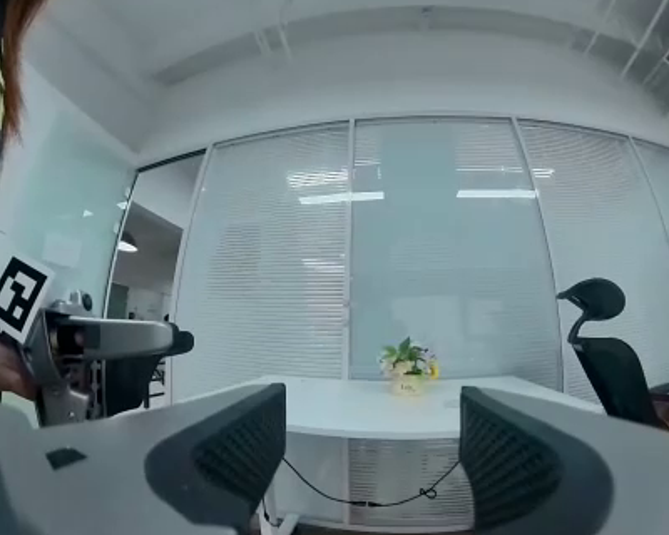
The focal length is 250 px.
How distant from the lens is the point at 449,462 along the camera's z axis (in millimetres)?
914

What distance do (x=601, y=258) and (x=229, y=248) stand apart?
7.103ft

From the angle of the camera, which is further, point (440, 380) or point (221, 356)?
point (221, 356)

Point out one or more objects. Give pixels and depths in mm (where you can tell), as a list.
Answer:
- black cable (368, 504)
- small flower pot (410, 366): 818 mm
- white desk (335, 408): 690 mm

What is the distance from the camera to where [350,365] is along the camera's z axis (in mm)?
1156

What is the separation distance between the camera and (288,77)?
1.830m

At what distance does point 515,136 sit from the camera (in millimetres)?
1251

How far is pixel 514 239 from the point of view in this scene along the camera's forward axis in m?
1.111

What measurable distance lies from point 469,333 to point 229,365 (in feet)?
4.086

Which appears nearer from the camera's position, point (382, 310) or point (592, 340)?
point (592, 340)

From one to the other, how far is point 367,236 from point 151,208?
7.558 feet

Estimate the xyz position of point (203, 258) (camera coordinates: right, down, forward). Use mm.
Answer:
(-832, -57, 1536)

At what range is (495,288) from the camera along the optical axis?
42.48 inches

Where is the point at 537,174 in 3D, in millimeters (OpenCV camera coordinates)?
(1180, -558, 1151)

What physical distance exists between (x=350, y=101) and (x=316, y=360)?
168.0 centimetres

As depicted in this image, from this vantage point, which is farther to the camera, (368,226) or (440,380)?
(368,226)

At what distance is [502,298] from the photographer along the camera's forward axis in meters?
1.057

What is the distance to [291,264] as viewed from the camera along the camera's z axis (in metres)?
1.373
